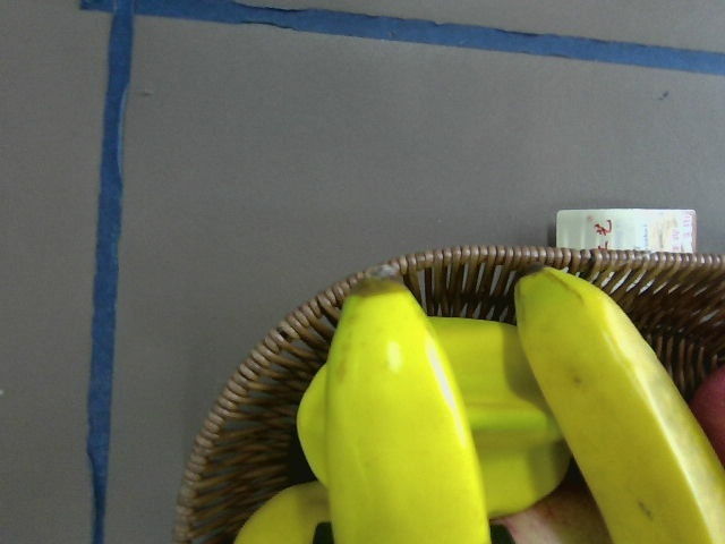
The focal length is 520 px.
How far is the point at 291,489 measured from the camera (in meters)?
0.18

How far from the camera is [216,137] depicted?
22.4 centimetres

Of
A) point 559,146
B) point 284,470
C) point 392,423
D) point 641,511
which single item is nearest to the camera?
point 392,423

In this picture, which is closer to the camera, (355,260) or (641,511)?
(641,511)

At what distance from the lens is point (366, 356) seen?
129 millimetres

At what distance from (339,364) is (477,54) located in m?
0.17

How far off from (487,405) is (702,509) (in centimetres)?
6.2

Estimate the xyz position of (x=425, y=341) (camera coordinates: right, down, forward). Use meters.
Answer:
(0.016, 0.018, 0.134)

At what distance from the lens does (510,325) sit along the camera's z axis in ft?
0.61

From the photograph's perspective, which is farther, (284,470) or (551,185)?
(551,185)

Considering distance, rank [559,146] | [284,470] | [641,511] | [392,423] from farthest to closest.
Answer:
[559,146] → [284,470] → [641,511] → [392,423]

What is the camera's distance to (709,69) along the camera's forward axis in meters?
0.24

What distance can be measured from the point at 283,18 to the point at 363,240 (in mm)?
101

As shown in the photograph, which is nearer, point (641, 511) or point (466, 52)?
point (641, 511)

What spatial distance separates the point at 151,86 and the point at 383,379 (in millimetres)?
169

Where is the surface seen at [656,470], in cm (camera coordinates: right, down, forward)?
(8.0, 5.5, 14.2)

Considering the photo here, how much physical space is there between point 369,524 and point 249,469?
0.10m

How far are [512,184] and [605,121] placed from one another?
2.04 inches

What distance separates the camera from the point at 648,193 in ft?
0.79

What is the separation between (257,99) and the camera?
225 millimetres

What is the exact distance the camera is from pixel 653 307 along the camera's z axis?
211 millimetres

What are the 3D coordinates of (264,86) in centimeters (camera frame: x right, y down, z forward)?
(-4.3, -7.9, 22.5)

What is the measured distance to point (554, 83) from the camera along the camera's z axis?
0.773ft
